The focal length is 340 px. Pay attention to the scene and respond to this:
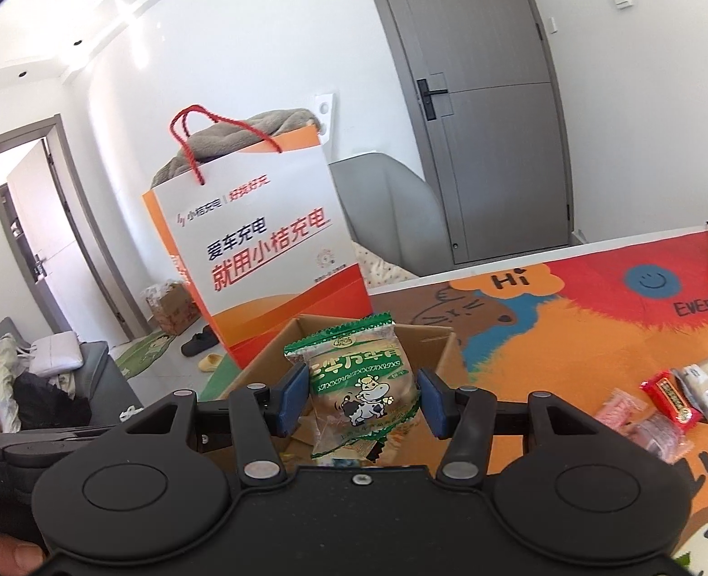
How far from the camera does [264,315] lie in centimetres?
39.4

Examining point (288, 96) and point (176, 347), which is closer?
point (288, 96)

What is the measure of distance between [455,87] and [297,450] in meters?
1.80

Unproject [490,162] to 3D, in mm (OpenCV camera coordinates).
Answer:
(743, -688, 1663)

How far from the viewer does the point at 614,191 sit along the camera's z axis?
114.4 centimetres

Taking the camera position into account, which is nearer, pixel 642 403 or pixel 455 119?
pixel 642 403

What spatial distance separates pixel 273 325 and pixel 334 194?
17.4 centimetres

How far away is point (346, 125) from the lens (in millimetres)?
1681

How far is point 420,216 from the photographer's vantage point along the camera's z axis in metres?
0.90

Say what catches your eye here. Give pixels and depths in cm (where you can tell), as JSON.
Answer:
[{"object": "green cow-print snack packet", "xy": [357, 386], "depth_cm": 12.4}, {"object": "red wrapped bar", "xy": [671, 397]}, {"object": "worktop", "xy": [556, 337], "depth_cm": 32.2}]

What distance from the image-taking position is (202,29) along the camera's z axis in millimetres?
1436

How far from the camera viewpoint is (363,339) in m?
0.14

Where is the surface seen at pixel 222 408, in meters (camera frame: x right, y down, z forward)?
(-0.039, 0.035, 0.090)

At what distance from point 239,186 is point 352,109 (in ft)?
5.09

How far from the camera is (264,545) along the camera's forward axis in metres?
0.04

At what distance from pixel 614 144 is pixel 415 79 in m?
1.03

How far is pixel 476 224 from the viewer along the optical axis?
1.85m
